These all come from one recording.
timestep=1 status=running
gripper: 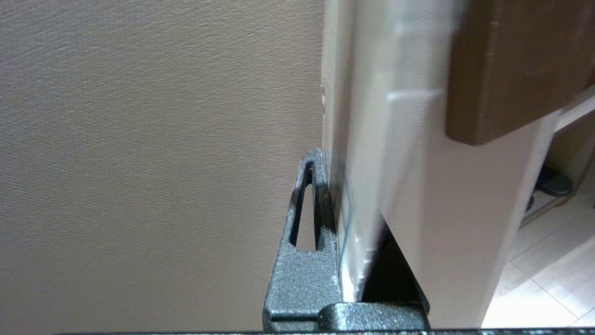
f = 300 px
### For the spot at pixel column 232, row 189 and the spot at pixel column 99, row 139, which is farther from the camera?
That would be the spot at pixel column 232, row 189.

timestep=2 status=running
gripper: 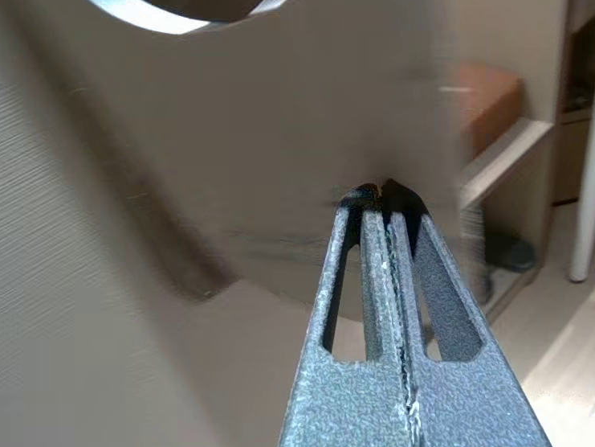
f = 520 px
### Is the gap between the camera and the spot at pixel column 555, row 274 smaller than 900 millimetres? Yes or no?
No.

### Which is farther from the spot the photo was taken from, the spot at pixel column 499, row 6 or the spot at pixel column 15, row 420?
The spot at pixel column 499, row 6.

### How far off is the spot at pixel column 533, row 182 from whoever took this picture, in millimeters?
The spot at pixel column 533, row 182 sits about 1016 millimetres away.

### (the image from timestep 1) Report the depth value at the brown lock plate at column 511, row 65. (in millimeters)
I'd say 141 millimetres.

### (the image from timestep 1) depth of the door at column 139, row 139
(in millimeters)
Maybe 122 millimetres.

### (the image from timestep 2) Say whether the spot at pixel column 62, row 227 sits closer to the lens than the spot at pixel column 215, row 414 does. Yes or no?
Yes.

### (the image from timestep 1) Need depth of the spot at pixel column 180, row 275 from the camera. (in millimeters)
It's roughly 171 millimetres from the lens.

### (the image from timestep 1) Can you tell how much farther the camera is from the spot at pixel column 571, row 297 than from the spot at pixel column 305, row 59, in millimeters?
About 701 millimetres.

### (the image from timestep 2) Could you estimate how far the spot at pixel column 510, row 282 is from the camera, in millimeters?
About 1119 millimetres from the camera.

